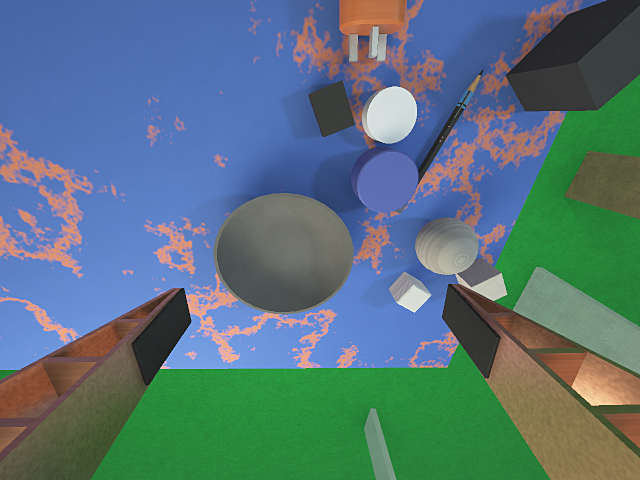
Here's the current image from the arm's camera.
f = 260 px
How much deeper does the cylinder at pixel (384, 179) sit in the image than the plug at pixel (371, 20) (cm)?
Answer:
The cylinder at pixel (384, 179) is farther by 5.2 cm.
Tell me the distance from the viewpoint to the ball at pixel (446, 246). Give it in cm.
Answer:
The camera is 23.4 cm from the ball at pixel (446, 246).
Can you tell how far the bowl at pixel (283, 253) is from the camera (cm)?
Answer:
27.2 cm, roughly.
